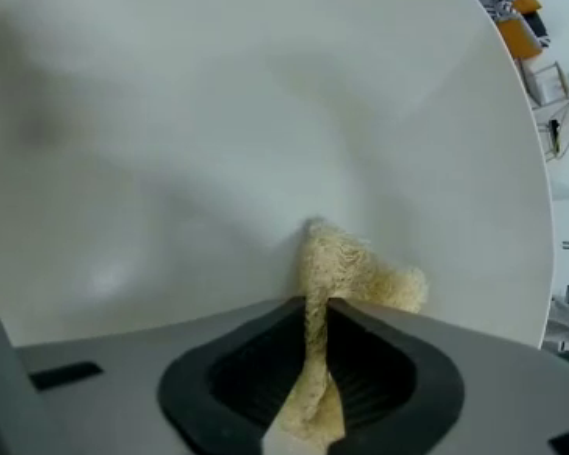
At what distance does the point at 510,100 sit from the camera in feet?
0.250

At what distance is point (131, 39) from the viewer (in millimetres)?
91

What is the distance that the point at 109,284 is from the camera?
11.3 centimetres

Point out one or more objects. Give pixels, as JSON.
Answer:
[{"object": "yellow scrubber", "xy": [353, 273]}]

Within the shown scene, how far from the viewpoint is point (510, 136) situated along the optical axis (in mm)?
81

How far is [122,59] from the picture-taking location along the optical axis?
94 millimetres

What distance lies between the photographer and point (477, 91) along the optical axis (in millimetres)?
85

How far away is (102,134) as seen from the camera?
0.339ft
